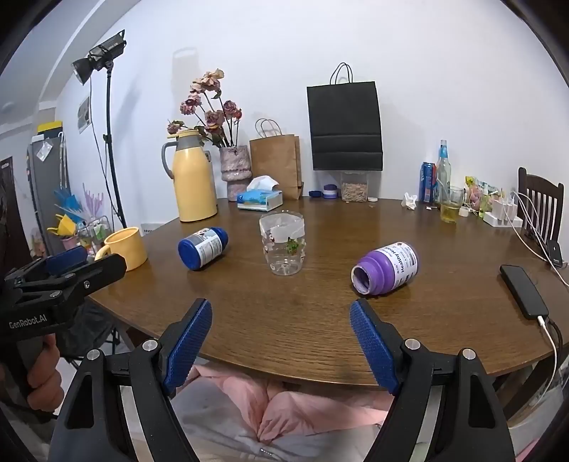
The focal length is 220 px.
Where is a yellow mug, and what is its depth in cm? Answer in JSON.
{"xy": [125, 242], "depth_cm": 38.4}
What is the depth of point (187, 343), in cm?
7.8
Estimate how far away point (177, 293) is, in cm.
32.8
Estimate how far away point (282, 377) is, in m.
0.189
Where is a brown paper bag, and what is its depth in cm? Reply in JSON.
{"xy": [275, 156], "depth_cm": 82.9}
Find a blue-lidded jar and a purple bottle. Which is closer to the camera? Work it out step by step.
Blue-lidded jar: at (206, 244), depth ≈ 38.6 cm
Purple bottle: at (386, 268), depth ≈ 25.7 cm
Depths: 25.7 < 38.6
Answer: purple bottle
